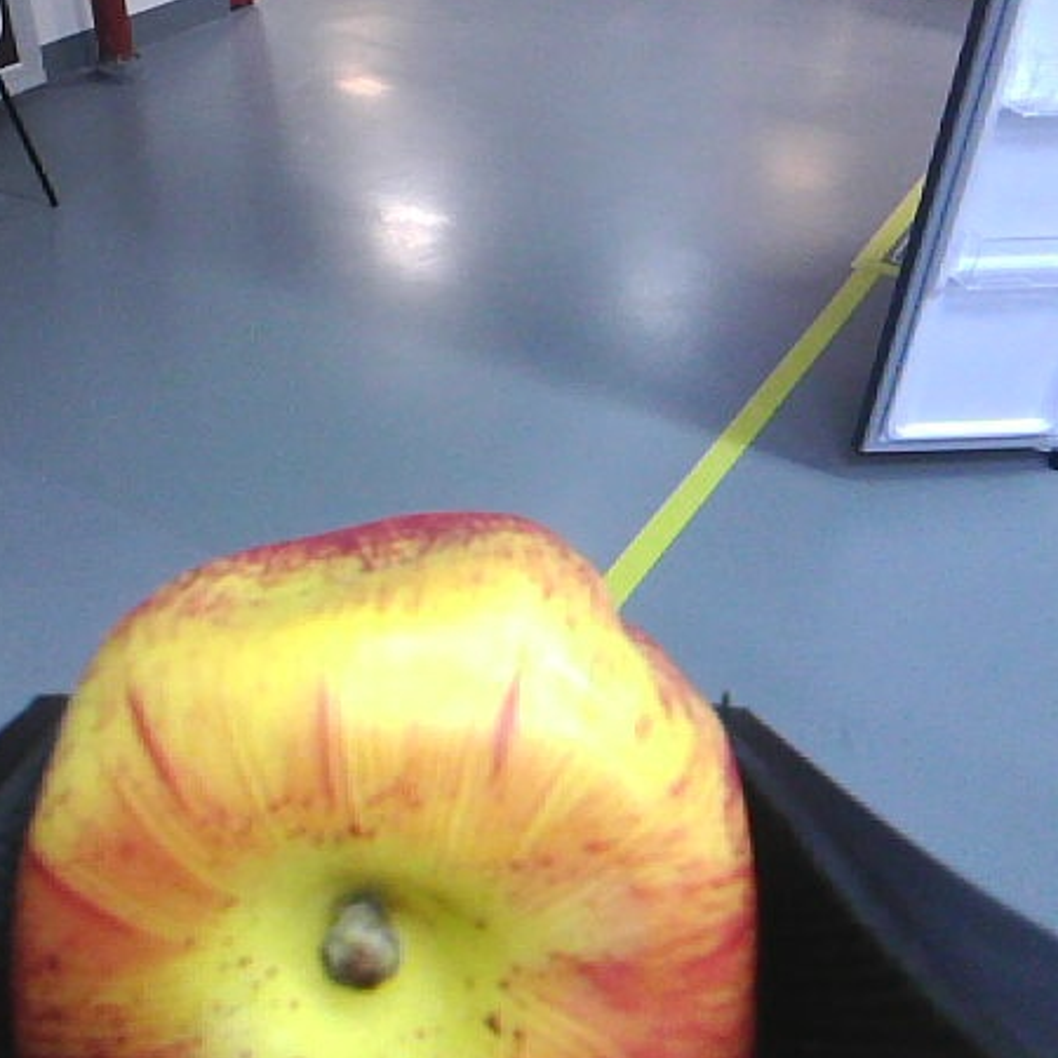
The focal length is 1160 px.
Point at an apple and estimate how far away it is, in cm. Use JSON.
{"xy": [386, 826], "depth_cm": 8.8}
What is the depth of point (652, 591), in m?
1.844
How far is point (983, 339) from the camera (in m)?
1.907
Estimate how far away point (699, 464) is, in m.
2.114
